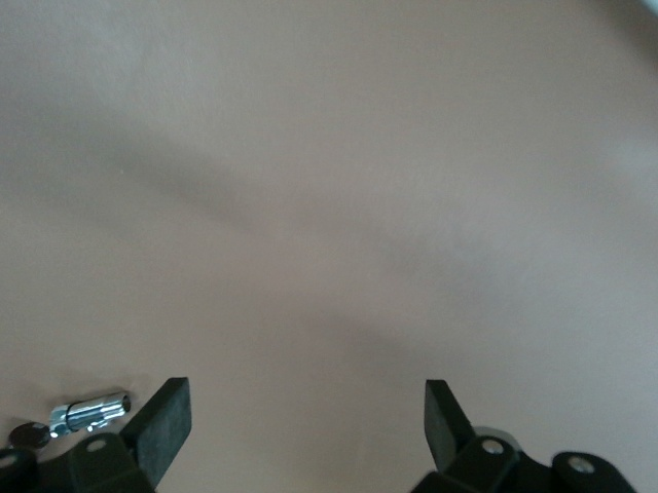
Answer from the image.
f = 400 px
Estimate the distance from the camera to the surface at column 497, row 370.

~14.6 in

Tell me how far into the scene the surface at column 210, row 147 sits, measured from the camera.

~11.7 in

Give the depth of the surface at column 588, row 443 relative to the camera.

~15.9 in

Is the surface at column 299, row 234 set back farther from the camera than the surface at column 379, row 468?

no

Let me check the distance from the surface at column 588, row 443 to the surface at column 108, row 28.

~22.1 in

Determine the distance from the surface at column 497, row 370 to the surface at column 335, row 247.

~7.7 in

